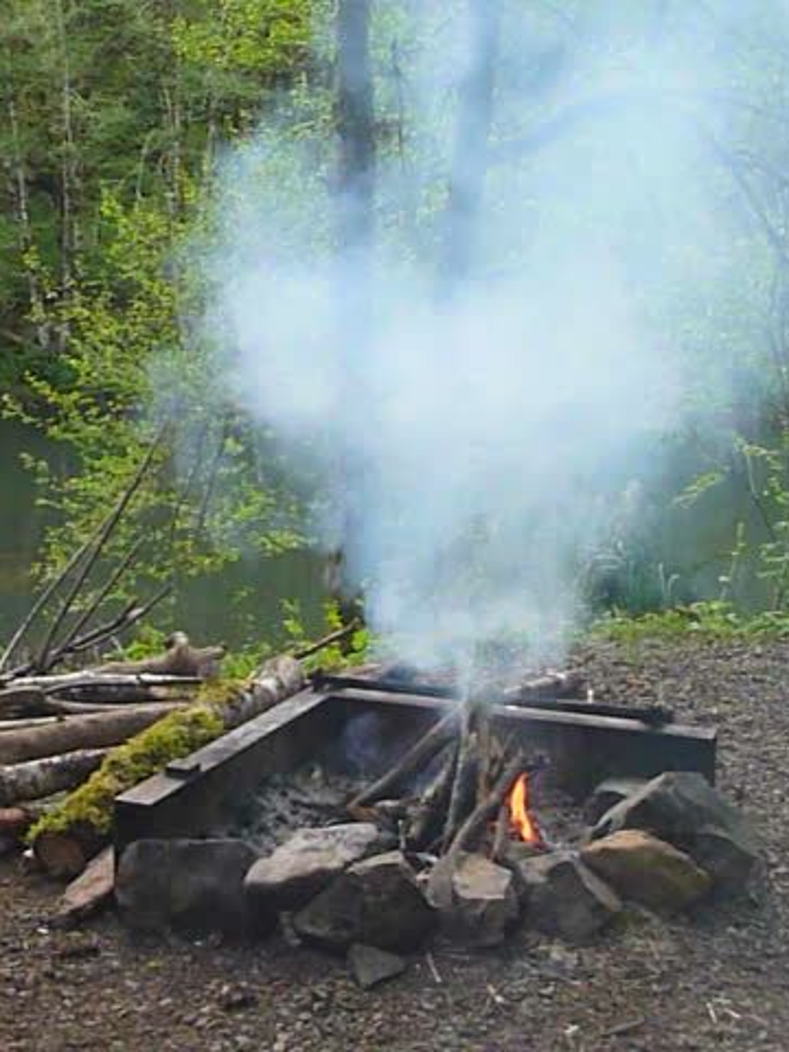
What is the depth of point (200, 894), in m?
3.293
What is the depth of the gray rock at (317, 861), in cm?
323.8
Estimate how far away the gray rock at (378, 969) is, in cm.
307.4
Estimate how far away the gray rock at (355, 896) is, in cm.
313.7
